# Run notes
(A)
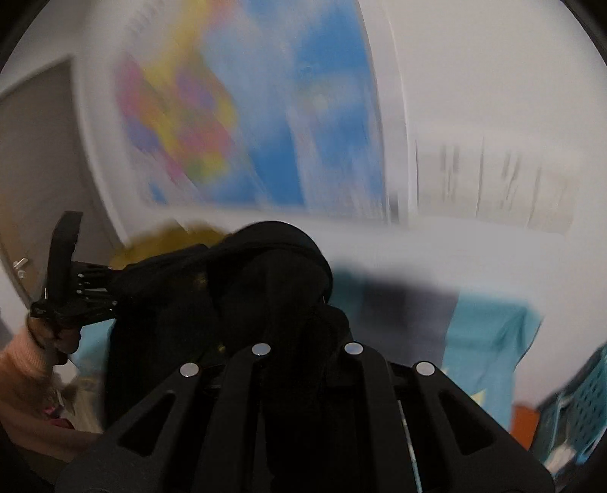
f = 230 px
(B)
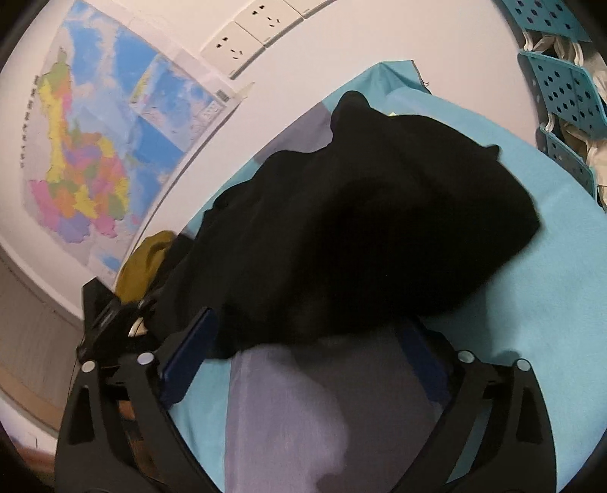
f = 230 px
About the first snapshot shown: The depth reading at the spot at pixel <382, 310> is 35.7 centimeters.
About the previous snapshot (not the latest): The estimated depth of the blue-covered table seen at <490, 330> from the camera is 26.0 centimeters.
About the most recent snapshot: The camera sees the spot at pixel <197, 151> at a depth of 37.6 centimeters.
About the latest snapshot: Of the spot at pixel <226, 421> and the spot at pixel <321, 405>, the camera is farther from the spot at pixel <226, 421>.
